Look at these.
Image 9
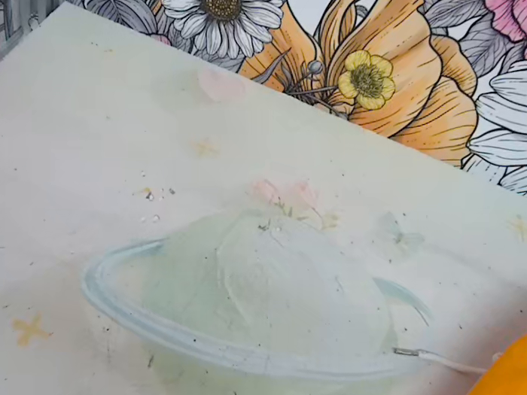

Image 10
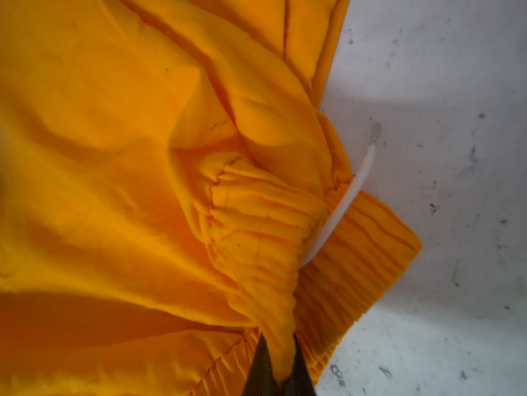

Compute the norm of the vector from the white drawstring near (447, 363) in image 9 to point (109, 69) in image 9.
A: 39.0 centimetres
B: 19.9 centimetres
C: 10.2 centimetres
A
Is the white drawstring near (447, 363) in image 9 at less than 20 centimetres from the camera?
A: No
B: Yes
A
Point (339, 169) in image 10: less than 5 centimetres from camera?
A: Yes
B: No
B
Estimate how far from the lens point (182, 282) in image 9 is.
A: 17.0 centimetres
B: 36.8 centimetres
B
